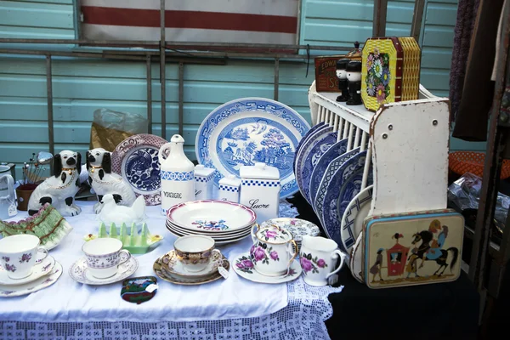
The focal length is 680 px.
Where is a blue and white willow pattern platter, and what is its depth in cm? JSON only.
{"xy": [252, 138], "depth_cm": 195.4}
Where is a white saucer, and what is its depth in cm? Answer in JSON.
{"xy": [90, 280], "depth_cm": 139.9}
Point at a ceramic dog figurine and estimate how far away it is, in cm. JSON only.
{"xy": [59, 185], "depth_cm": 167.4}
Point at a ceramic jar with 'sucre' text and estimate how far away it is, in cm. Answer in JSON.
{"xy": [260, 190], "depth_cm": 168.6}
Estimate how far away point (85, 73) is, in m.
2.43
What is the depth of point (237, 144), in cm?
195.4
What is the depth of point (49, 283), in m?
1.39
